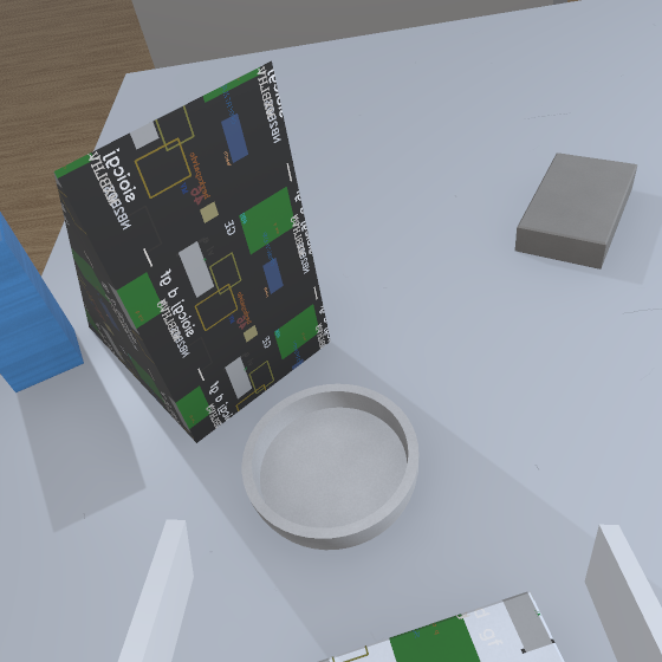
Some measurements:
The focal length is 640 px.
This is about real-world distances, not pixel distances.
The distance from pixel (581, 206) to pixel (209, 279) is 192 millimeters.
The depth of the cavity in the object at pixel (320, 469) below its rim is 10 millimeters.
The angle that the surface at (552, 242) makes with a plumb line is 0°.
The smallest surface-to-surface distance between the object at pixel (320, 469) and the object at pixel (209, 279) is 19 millimeters.
